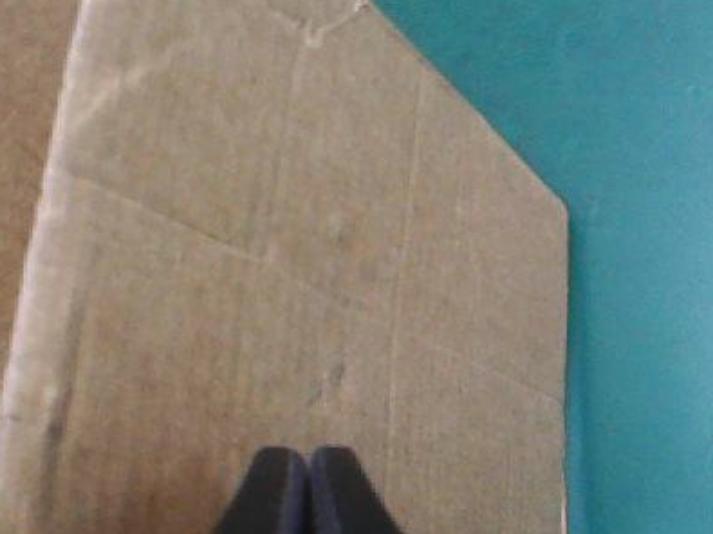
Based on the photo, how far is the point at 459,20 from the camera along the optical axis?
30.0cm

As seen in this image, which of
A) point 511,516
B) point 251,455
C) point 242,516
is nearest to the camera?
point 242,516

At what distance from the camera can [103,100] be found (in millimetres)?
112

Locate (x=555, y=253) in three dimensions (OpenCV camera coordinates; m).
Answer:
(0.054, -0.004, 0.246)

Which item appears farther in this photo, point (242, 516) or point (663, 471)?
point (663, 471)

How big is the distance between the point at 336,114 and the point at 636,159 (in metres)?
0.134

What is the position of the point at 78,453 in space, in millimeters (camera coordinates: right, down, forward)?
(-34, 23, 106)

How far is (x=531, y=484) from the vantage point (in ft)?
0.739

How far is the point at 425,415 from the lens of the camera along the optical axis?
179mm

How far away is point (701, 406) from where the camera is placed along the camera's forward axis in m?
0.235

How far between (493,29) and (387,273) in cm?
15.1

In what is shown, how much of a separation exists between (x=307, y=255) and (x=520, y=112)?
15.4 cm

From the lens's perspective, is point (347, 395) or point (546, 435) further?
point (546, 435)

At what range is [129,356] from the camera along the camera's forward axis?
0.113 meters

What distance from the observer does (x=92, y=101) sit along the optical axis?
0.110 m

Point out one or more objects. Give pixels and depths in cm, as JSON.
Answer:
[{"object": "brown box", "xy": [300, 246], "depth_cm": 14.5}]

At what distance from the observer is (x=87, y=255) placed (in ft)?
0.356

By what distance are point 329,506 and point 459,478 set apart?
0.315ft
